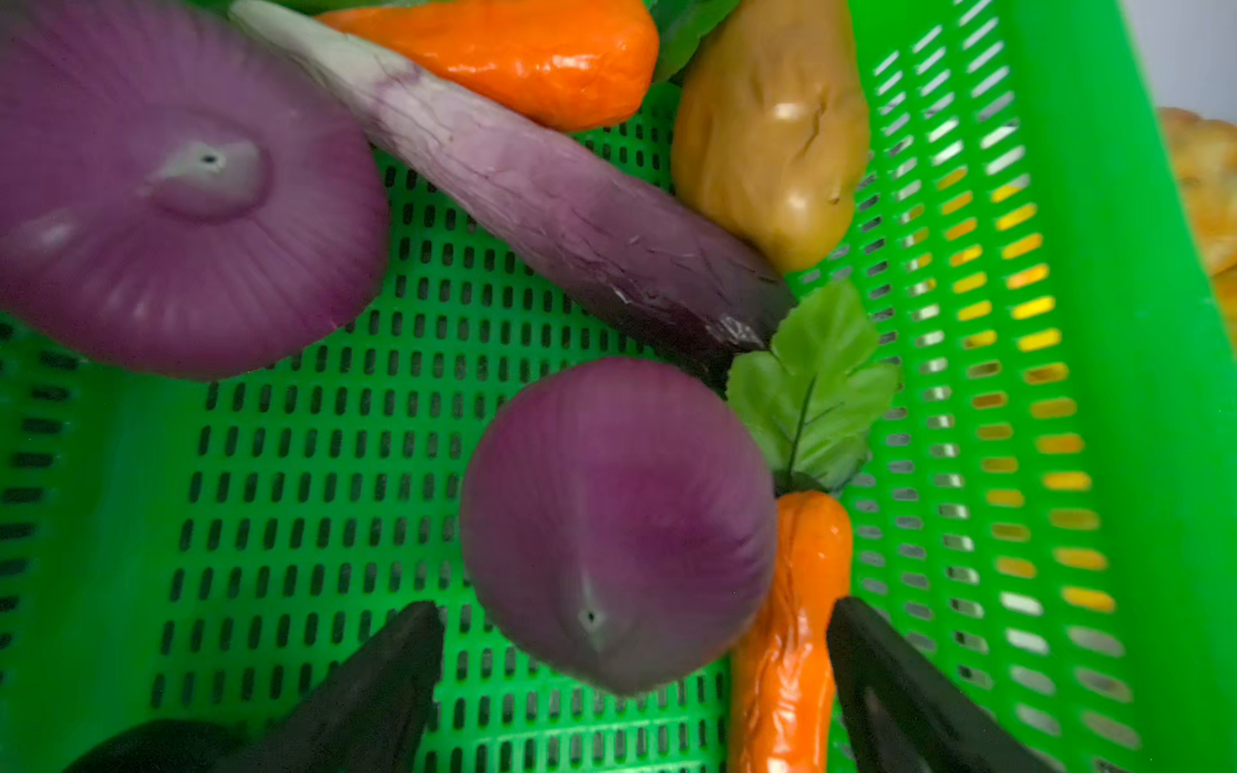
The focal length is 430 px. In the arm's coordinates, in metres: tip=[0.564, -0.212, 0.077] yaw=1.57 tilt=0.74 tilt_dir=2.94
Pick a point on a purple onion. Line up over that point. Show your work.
Purple onion: pixel (617, 522)
Spot straight below the gripper: (621, 631)
Error right in the image ≈ -0.004 m
Error up in the image ≈ 0.022 m
Image right, in the arm's axes = (cos(yaw), sin(yaw)) = (cos(1.57), sin(1.57)) = (0.001, 1.000)
Image up, in the arm's axes = (-sin(yaw), cos(yaw)) = (-1.000, 0.001)
Move = error right × image right + error up × image up = -0.004 × (0.001, 1.000) + 0.022 × (-1.000, 0.001) = (-0.022, -0.004) m
Target = tip + move = (0.564, -0.212) + (-0.022, -0.004) = (0.542, -0.216) m
Distance to move = √((-0.022)² + (-0.004)²) = 0.022 m
Already lined up (within 0.02 m)? 0.022 ≥ 0.02, so no
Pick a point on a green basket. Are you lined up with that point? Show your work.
Green basket: pixel (1138, 401)
Spot straight below the gripper: (621, 631)
Error right in the image ≈ 0.089 m
Error up in the image ≈ 0.042 m
Image right, in the arm's axes = (cos(yaw), sin(yaw)) = (cos(1.57), sin(1.57)) = (0.001, 1.000)
Image up, in the arm's axes = (-sin(yaw), cos(yaw)) = (-1.000, 0.001)
Move = error right × image right + error up × image up = 0.089 × (0.001, 1.000) + 0.042 × (-1.000, 0.001) = (-0.042, 0.089) m
Target = tip + move = (0.564, -0.212) + (-0.042, 0.089) = (0.522, -0.123) m
Distance to move = √((-0.042)² + 0.089²) = 0.098 m
Lined up (within 0.02 m)? 0.098 ≥ 0.02, so no
